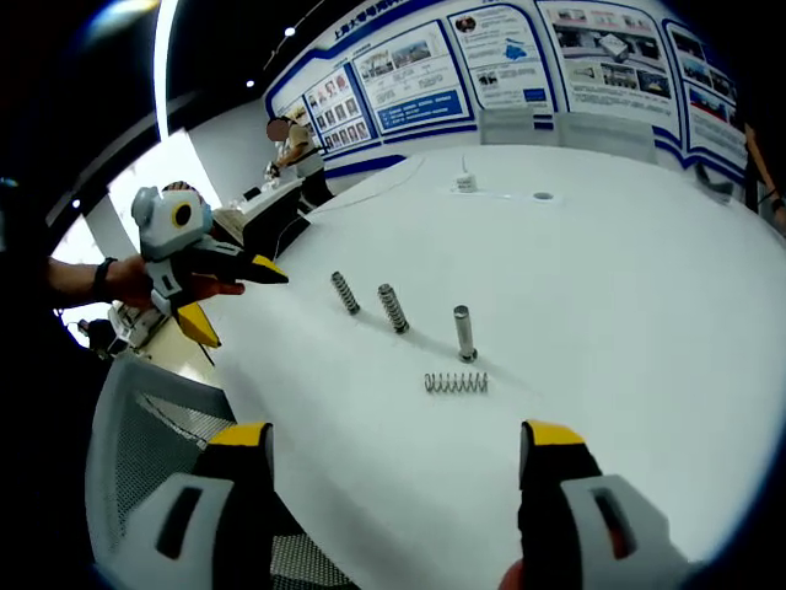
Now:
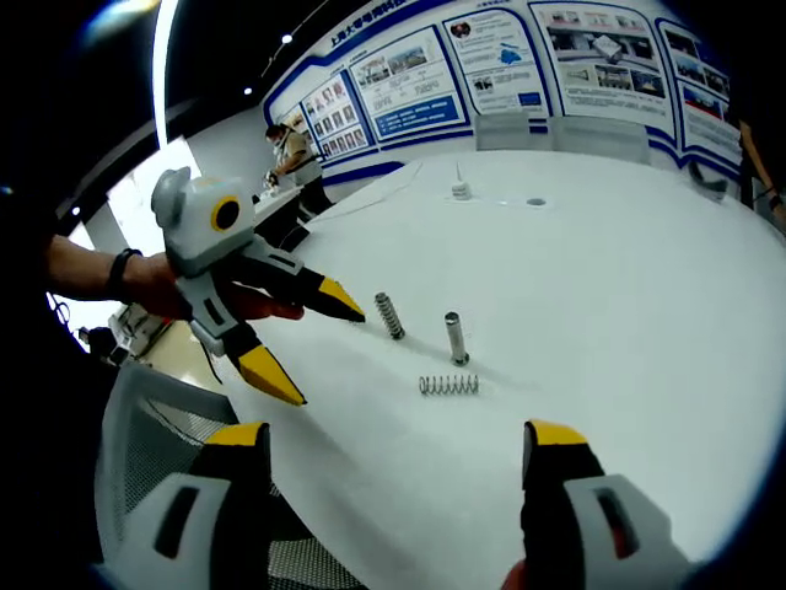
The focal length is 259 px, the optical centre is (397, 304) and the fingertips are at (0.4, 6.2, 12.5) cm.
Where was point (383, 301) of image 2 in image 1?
[387, 293]
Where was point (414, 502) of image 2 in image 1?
[415, 501]
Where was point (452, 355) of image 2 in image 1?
[459, 351]
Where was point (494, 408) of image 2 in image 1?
[502, 407]
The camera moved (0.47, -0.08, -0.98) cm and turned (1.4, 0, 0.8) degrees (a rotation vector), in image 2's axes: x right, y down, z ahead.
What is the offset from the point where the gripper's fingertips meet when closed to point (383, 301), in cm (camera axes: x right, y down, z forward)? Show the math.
Match in image 1: (387, 293)
Lens distortion: small
With the camera's turn undone = (387, 293) rotated by (-1.4, 0, -0.8) degrees = (387, 299)
Disparity in x = 387 - 383 = 4 px, too small to triangulate
Depth by eye ≈ 25.3 cm
Right of the camera = (x - centre x) × depth / focal length = (383 - 397) × 25.3 / 259 = -1.4 cm
Down from the camera = (y - centre y) × depth / focal length = (301 - 304) × 25.3 / 259 = -0.3 cm
From the fingertips = (right, down, depth) - fingertips = (-1.4, -0.3, 25.3) - (0.4, 6.2, 12.5) = (-1.8, -6.5, 12.8) cm
Would the fingertips close on that exact spot? no
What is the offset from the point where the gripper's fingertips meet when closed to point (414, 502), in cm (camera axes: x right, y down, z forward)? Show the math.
Match in image 1: (415, 501)
Lens distortion: too large to triangulate
Depth by eye ≈ 15.0 cm
Right of the camera ≈ 1.2 cm
Down from the camera ≈ 14.5 cm
From the fingertips = (right, down, depth) - fingertips = (1.2, 14.5, 15.0) - (0.4, 6.2, 12.5) = (0.8, 8.3, 2.5) cm
Would the fingertips close on that exact spot? no
